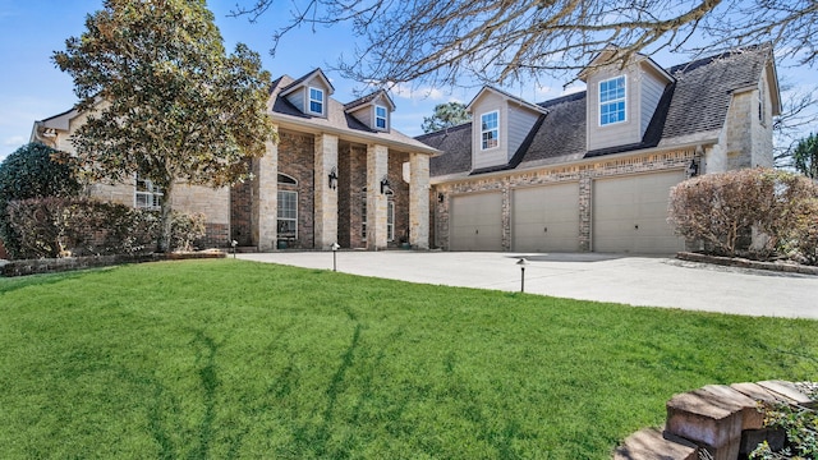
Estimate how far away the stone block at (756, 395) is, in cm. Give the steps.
Endpoints: (729, 385), (783, 401)
Actual size ≈ 35.2 cm
Apparent size = √((783 - 729)² + (401 - 385)²) = 56 px
Focal length ≈ 400 px
Depth = focal length · actual size / apparent size = 400 · 35.2 / 56 = 251.4 cm
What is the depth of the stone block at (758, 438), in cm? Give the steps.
Endpoints: (740, 446), (785, 441)
Actual size ≈ 27.7 cm
Apparent size = √((785 - 740)² + (446 - 441)²) = 45 px
Depth = focal length · actual size / apparent size = 400 · 27.7 / 45 = 246.2 cm
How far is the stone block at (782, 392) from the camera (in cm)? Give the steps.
Endpoints: (766, 380), (811, 406)
Actual size ≈ 32.6 cm
Apparent size = √((811 - 766)² + (406 - 380)²) = 52 px
Depth = focal length · actual size / apparent size = 400 · 32.6 / 52 = 250.8 cm
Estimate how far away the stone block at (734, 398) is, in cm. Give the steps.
Endpoints: (714, 384), (760, 428)
Actual size ≈ 37.3 cm
Apparent size = √((760 - 714)² + (428 - 384)²) = 64 px
Depth = focal length · actual size / apparent size = 400 · 37.3 / 64 = 233.1 cm
